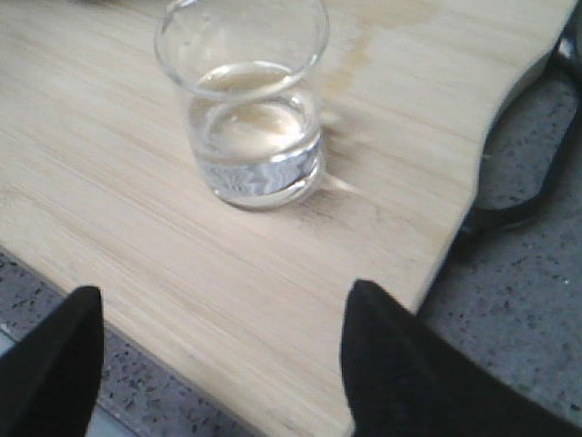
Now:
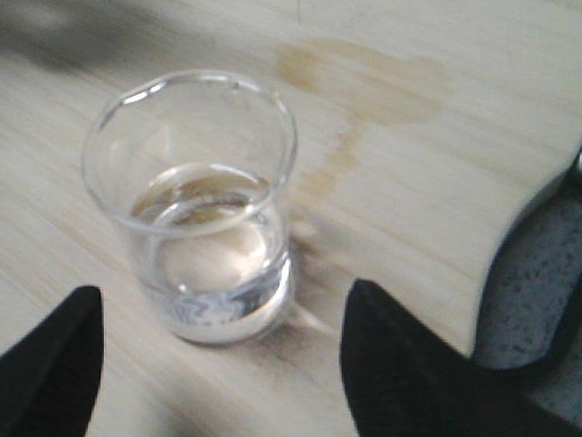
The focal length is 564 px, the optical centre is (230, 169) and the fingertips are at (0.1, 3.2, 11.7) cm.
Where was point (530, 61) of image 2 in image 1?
out of view
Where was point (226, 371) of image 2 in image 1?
[276, 227]
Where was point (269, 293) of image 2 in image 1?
[305, 163]
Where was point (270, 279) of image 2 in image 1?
[306, 148]
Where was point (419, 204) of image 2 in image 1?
[425, 88]
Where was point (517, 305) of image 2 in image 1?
[512, 166]
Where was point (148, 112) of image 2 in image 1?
[199, 15]
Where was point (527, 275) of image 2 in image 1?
[519, 143]
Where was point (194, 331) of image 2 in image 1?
[246, 198]
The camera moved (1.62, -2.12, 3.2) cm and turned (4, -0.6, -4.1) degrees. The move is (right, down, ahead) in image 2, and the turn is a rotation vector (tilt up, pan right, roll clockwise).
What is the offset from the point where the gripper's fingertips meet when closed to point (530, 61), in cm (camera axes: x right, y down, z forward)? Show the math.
Match in image 1: out of view, so can't triangulate
Estimated depth ≈ 22.3 cm
Right of the camera ≈ 11.7 cm
Down from the camera ≈ -4.2 cm
Offset = (right, down, depth) - fingertips = (11.7, -4.2, 22.3) - (0.1, 3.2, 11.7) = (11.6, -7.4, 10.6) cm
If I closed now, would that point be between the fingertips? no
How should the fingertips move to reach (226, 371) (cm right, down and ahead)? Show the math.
Match in image 1: (276, 227)
Lens distortion: small
With the camera's turn undone = (276, 227) rotated by (-4, 0.6, 4.1) degrees = (277, 271)
Parallax in y = 271 - 371 = -100 px
Pixels from centre = 271 - 169 = 102 px
Depth = (focal length × move down - pixels from centre × move ahead) / parallax = (564 × (-2.12) - 102 × 3.2) / (-100) = (-1195.68 - 326.4) / (-100) = -1522.08 / (-100) = 15.2 cm
Right of the camera = (x - centre x) × depth / focal length = (226 - 230) × 15.2 / 564 = -0.1 cm
Down from the camera = (y - centre y) × depth / focal length = (371 - 169) × 15.2 / 564 = 5.4 cm
Offset = (right, down, depth) - fingertips = (-0.1, 5.4, 15.2) - (0.1, 3.2, 11.7) = (-0.2, 2.2, 3.5) cm
If I closed now, would that point be between the fingertips? no
